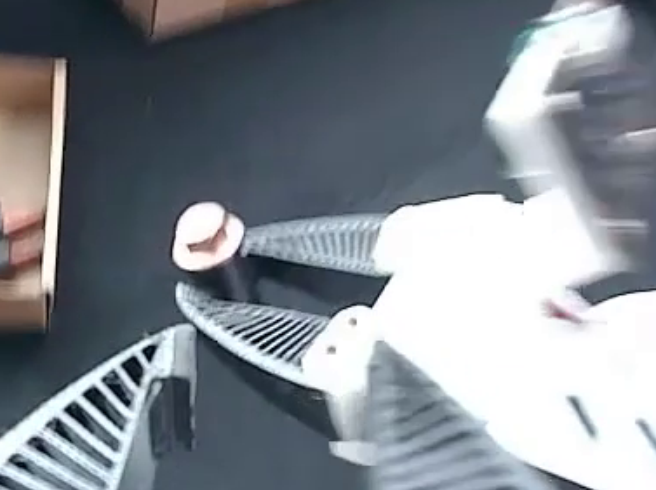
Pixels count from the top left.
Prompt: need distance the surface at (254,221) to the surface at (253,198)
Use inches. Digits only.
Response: 0.8

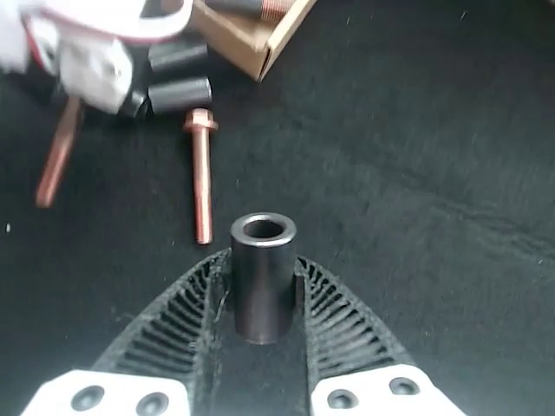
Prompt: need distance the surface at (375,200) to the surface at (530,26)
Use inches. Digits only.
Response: 8.6

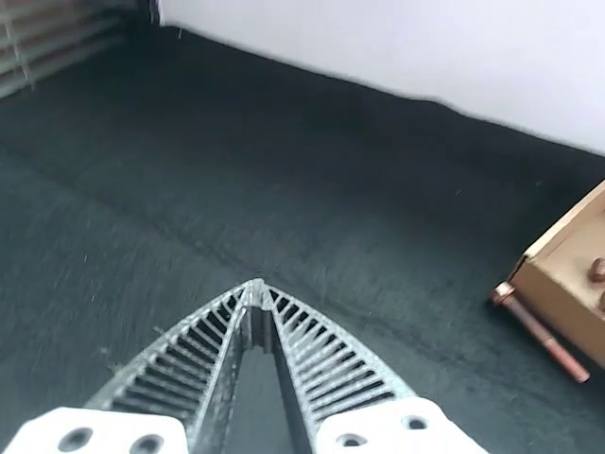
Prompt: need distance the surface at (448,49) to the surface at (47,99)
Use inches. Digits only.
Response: 16.7

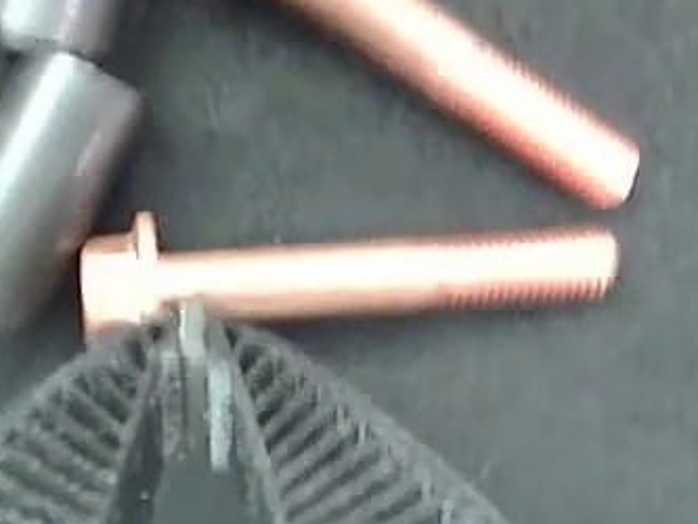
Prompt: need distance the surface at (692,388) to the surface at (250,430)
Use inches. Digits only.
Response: 3.5

